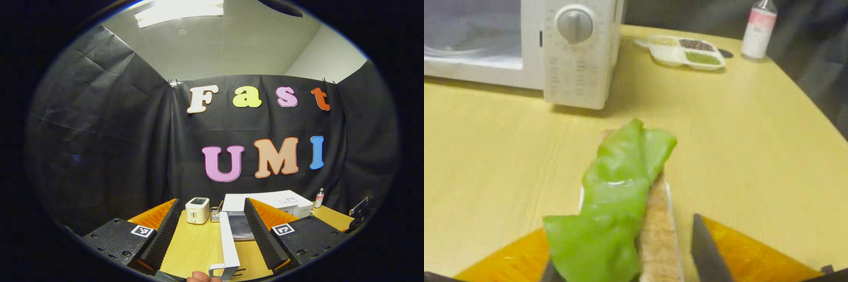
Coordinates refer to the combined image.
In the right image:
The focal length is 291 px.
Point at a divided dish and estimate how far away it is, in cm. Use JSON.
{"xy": [684, 51], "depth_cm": 63.3}
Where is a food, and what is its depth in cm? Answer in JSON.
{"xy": [621, 230], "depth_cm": 11.2}
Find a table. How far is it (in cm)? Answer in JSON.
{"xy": [434, 176], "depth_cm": 25.7}
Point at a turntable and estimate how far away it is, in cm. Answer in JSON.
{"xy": [467, 39], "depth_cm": 42.6}
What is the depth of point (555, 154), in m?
0.326
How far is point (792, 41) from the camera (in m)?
0.789
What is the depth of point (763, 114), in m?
0.468
